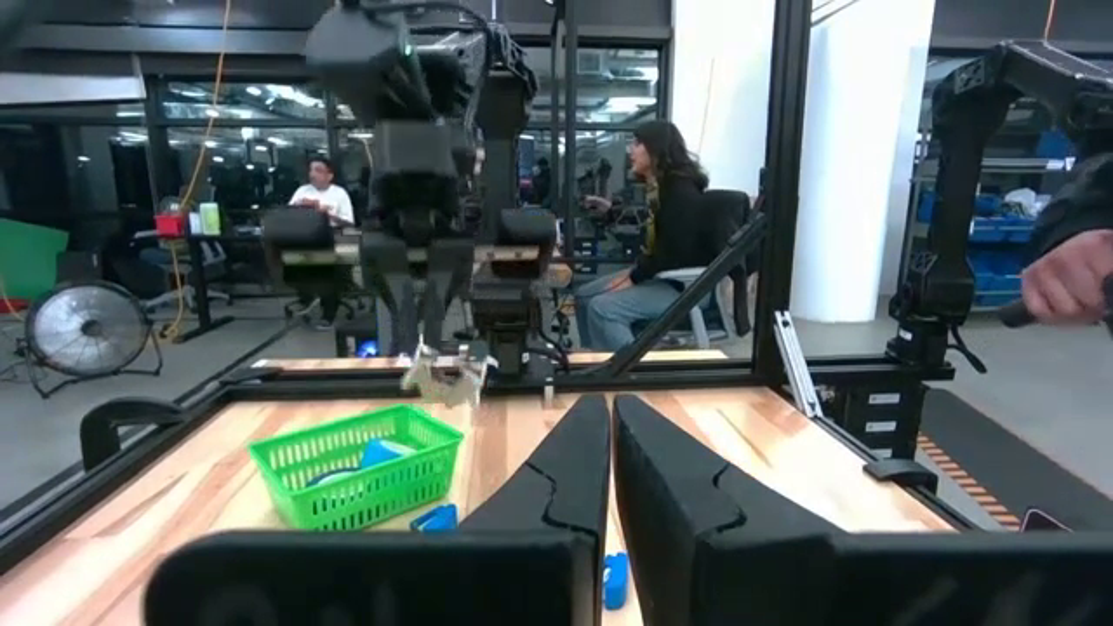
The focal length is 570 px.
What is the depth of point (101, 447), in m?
0.595
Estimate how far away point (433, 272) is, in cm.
36.3
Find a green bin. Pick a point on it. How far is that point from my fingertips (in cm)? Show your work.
Where the fingertips would meet: pixel (612, 416), depth ≈ 11.0 cm
Green bin: pixel (357, 501), depth ≈ 44.3 cm
Ahead = object depth - fingertip depth = 44.3 - 11.0 = 33.3 cm
Right of the fingertips ≈ -17.0 cm
Down from the fingertips ≈ 12.5 cm
Total distance = √(ahead² + right² + down²) = √(33.3² + (-17.0)² + 12.5²) = 39.4 cm
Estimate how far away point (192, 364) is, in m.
3.536
